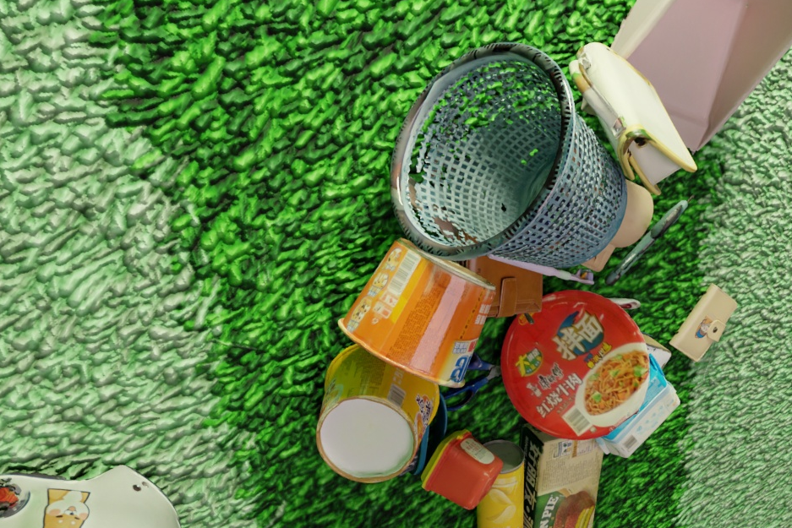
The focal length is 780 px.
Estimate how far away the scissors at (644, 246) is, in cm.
101.2
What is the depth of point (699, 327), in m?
1.203
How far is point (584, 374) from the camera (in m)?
0.978
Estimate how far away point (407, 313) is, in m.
0.771
